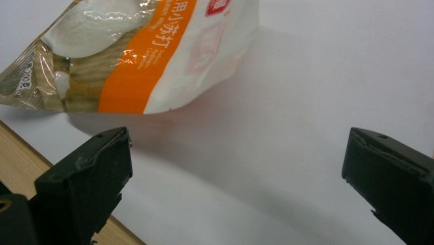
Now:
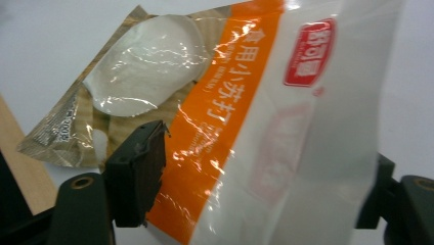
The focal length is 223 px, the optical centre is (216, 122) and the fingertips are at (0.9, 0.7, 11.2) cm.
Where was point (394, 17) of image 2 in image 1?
out of view
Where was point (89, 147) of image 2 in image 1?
[50, 94]
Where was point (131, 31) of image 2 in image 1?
[83, 2]
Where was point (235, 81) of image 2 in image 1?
[172, 23]
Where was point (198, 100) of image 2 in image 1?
[144, 36]
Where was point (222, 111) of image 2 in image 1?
[163, 41]
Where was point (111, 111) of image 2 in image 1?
[70, 55]
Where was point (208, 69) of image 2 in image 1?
[151, 19]
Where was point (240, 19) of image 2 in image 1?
out of view
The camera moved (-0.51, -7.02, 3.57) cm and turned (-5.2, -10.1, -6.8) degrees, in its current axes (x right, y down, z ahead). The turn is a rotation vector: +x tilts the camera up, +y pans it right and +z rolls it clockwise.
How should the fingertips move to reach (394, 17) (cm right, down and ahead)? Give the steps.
Match in image 1: out of view, so can't triangulate
Estimated depth ≈ 16.7 cm
Right of the camera = (x − centre x) × depth / focal length = (394 − 216) × 16.7 / 223 = 13.3 cm
Down from the camera = (y − centre y) × depth / focal length = (17 − 122) × 16.7 / 223 = -7.9 cm
Offset = (right, down, depth) − fingertips = (13.3, -7.9, 16.7) − (0.9, 0.7, 11.2) = (12.4, -8.6, 5.5) cm
Between the fingers? no
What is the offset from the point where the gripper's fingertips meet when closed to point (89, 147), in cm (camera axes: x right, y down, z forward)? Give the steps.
Match in image 1: (50, 94)
Lens distortion: small
Corrected for the turn = (50, 94) rotated by (5.2, 10.1, 6.8) degrees = (107, 61)
Disparity in y = 61 − 147 = -86 px
Pixels from centre = 61 − 122 = -61 px
Depth = (focal length × move down − pixels from centre × move ahead) / disparity = (223 × (-7.02) − (-61) × 3.57) / (-86) = (-1565.46 − (-217.77)) / (-86) = -1347.69 / (-86) = 15.7 cm
Right of the camera = (x − centre x) × depth / focal length = (89 − 216) × 15.7 / 223 = -8.9 cm
Down from the camera = (y − centre y) × depth / focal length = (147 − 122) × 15.7 / 223 = 1.8 cm
Offset = (right, down, depth) − fingertips = (-8.9, 1.8, 15.7) − (0.9, 0.7, 11.2) = (-9.8, 1.1, 4.5) cm
Between the fingers? no
